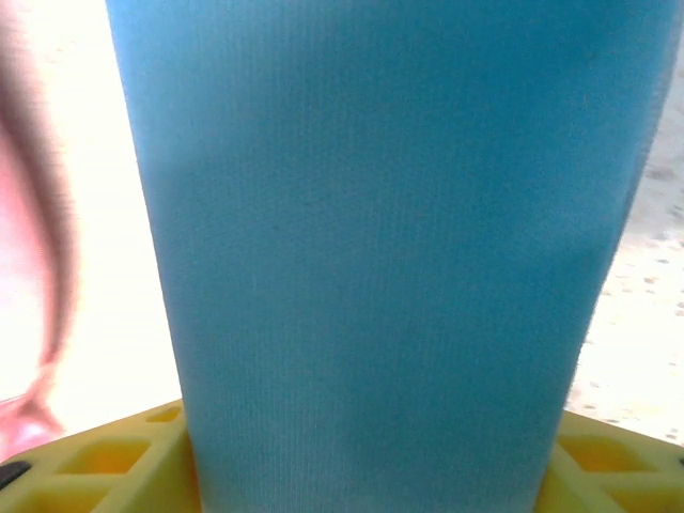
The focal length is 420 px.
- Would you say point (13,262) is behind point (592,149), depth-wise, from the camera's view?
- yes
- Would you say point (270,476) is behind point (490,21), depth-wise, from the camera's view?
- yes
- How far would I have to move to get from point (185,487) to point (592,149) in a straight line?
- The segment joining point (185,487) and point (592,149) has a length of 3.2 inches.
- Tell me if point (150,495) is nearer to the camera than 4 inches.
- yes
